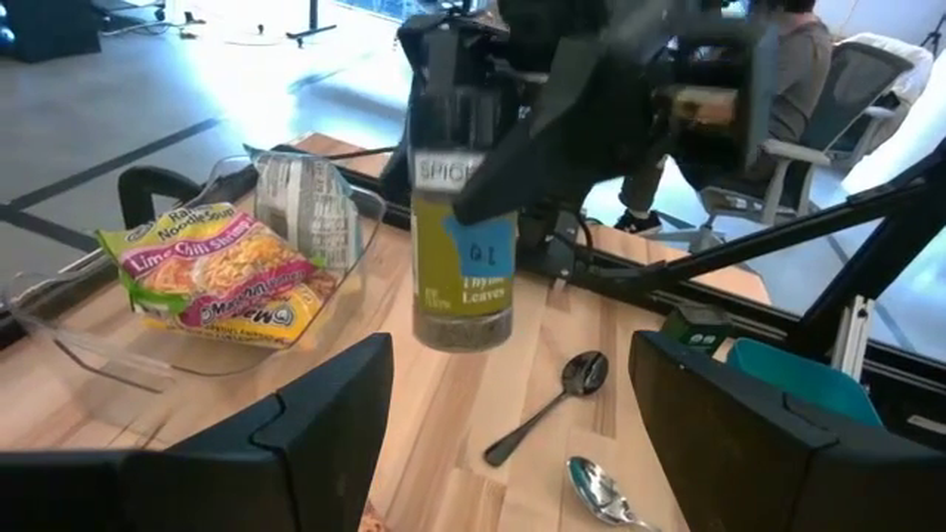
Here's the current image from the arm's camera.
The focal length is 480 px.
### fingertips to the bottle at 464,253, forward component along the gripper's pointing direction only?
3.1 inches

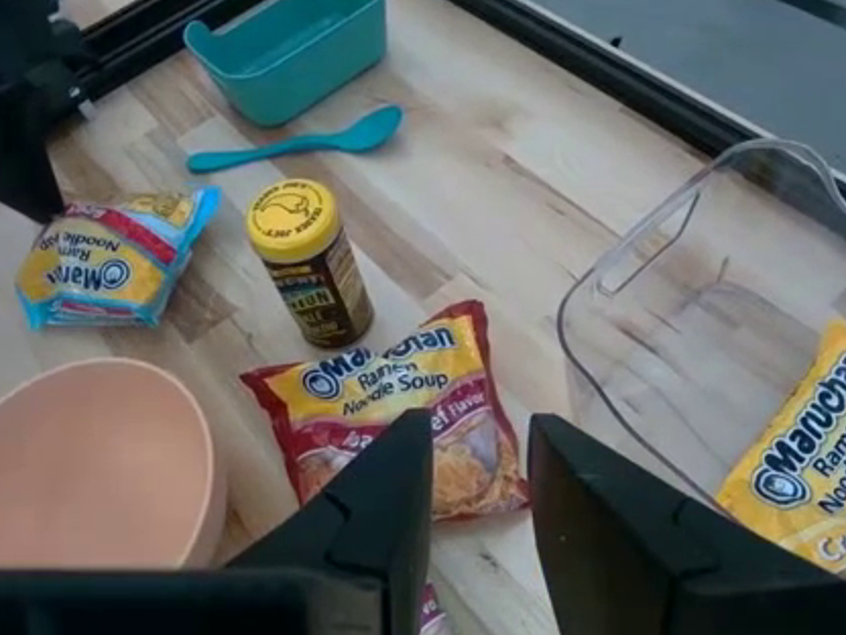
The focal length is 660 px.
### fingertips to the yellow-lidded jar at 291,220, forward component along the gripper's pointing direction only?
9.5 inches

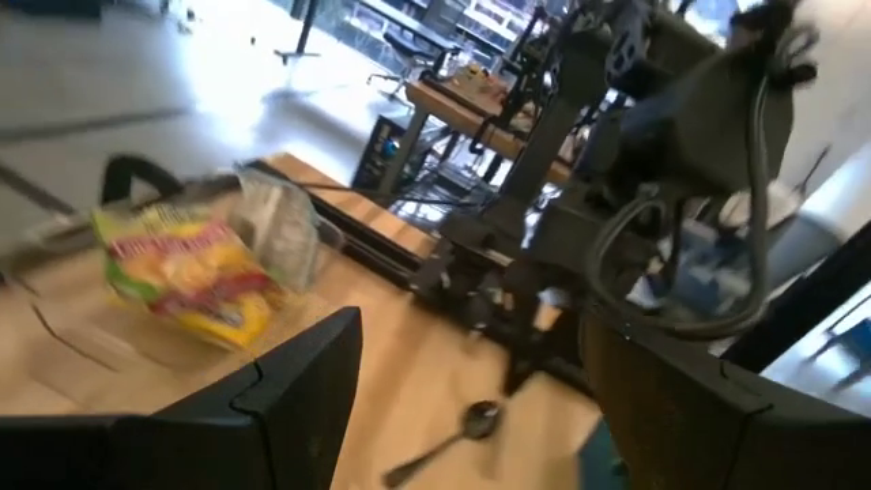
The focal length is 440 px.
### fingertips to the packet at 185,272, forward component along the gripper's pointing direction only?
9.8 inches

